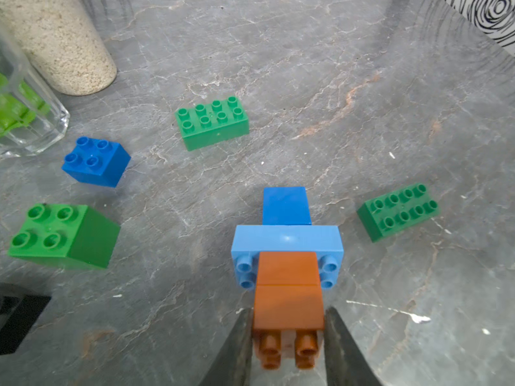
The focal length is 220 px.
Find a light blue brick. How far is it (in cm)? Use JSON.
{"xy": [256, 239], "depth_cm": 12.6}
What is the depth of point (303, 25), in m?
0.337
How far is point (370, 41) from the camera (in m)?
0.340
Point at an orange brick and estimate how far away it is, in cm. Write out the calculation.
Location: (282, 267)
Edges: (258, 268), (317, 268)
Apparent size = 317 - 258 = 59 px
Physical size ≈ 3.1 cm
Depth = focal length * physical size / apparent size = 220 * 3.1 / 59 = 11.6 cm
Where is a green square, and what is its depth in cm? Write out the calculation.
Location: (215, 122)
Edges: (180, 131), (245, 112)
Apparent size = sqrt((245 - 180)^2 + (131 - 112)^2) = 68 px
Physical size ≈ 6.2 cm
Depth = focal length * physical size / apparent size = 220 * 6.2 / 68 = 20.1 cm
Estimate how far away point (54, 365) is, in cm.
13.4
